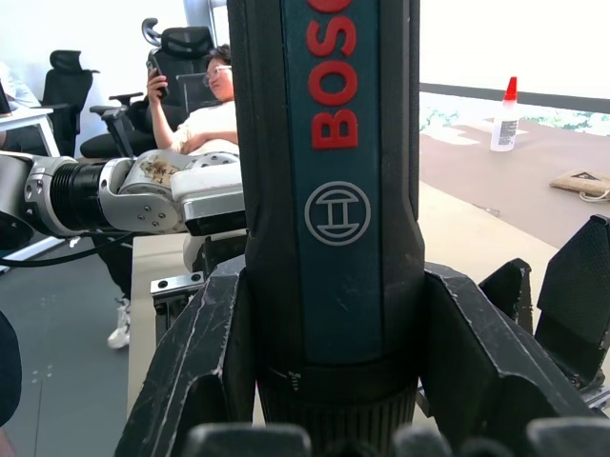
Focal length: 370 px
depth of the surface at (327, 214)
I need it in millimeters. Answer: 66 mm.
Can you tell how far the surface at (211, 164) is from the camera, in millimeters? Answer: 261 mm.
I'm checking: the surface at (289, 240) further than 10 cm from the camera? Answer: No.
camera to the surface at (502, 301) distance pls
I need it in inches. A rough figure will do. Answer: 5 in.
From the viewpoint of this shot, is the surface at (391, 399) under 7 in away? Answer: Yes.
